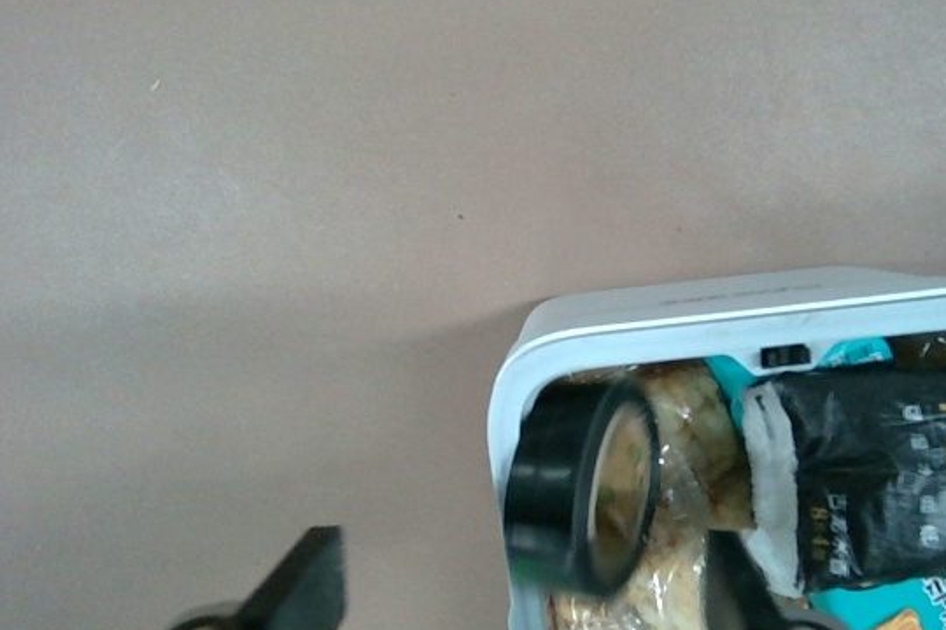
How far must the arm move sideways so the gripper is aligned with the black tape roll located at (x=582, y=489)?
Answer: right by 1.4 cm
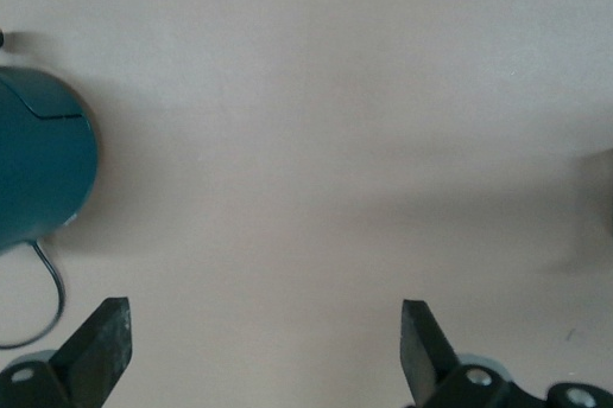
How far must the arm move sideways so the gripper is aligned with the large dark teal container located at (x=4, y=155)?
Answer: left by 26.7 cm
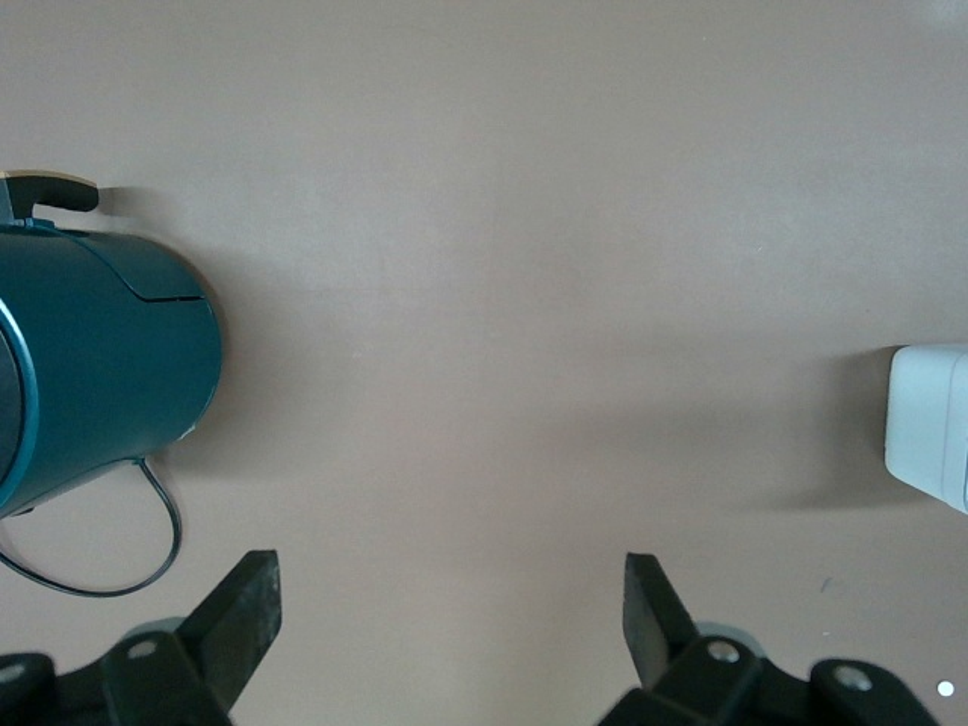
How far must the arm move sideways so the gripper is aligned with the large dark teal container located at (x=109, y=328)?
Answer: left by 28.1 cm
